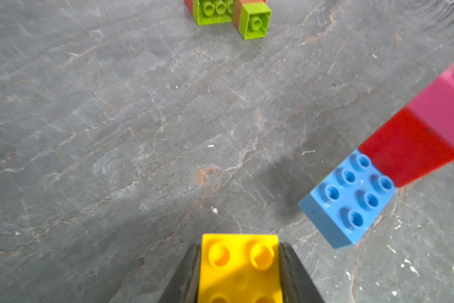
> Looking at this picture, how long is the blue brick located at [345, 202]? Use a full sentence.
Based on the photo, the length of the blue brick located at [345, 202] is estimated at 5.1 centimetres.
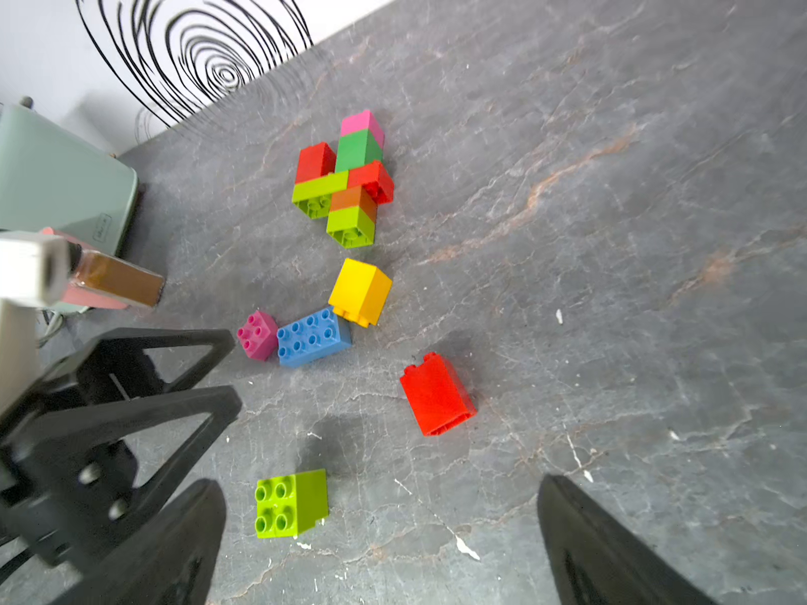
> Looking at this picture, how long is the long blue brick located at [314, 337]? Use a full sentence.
Based on the photo, the length of the long blue brick located at [314, 337] is estimated at 6.6 centimetres.
